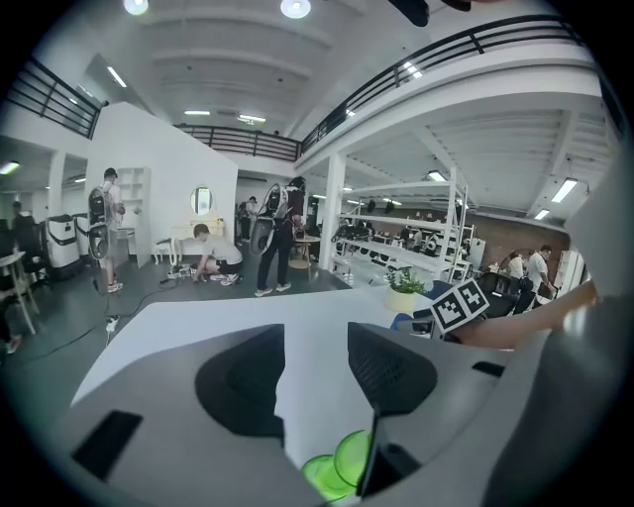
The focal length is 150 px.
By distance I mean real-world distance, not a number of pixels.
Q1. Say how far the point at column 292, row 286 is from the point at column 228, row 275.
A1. about 3.3 feet

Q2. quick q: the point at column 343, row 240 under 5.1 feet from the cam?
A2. no

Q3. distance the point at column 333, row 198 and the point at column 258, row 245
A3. about 6.0 feet

